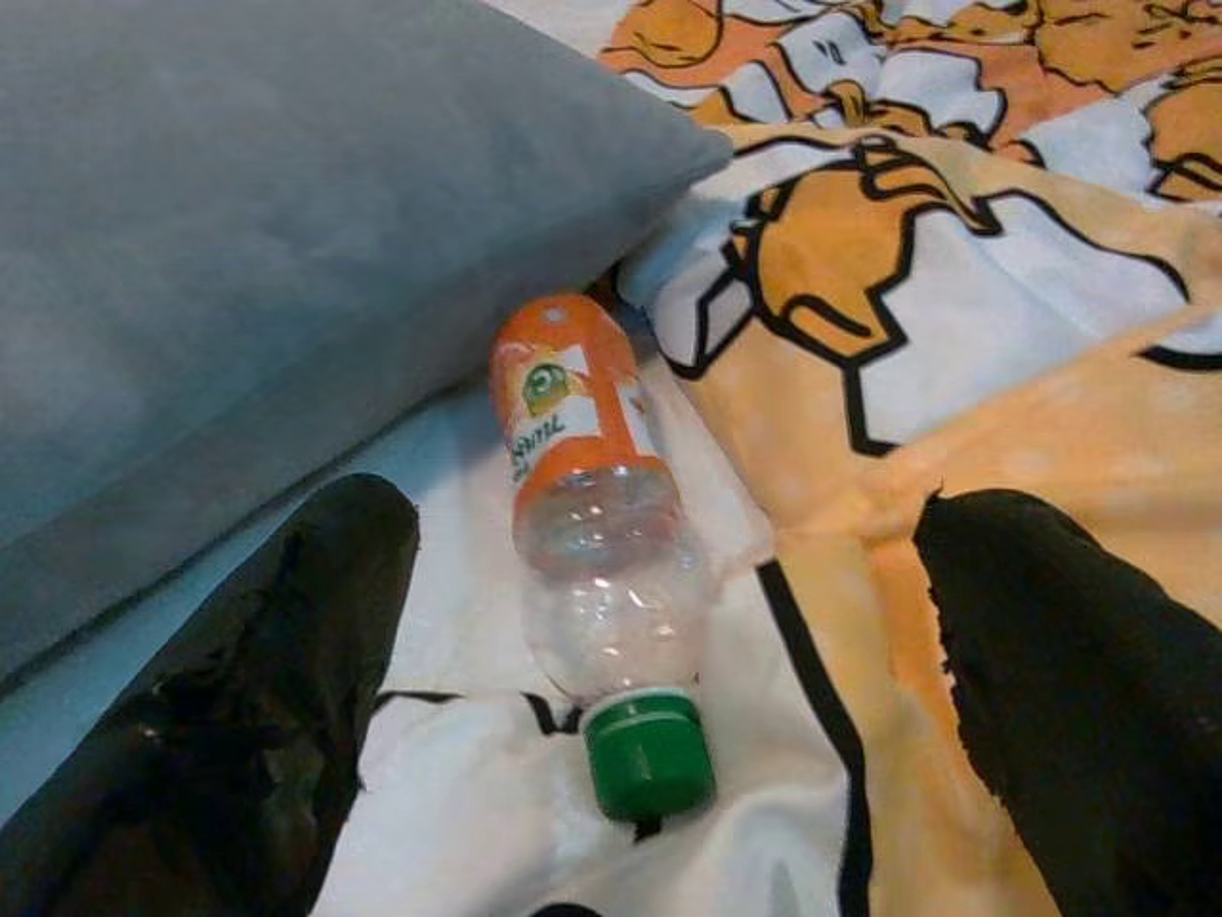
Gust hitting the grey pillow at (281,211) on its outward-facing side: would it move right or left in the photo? right
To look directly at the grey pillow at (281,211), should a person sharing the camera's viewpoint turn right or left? left
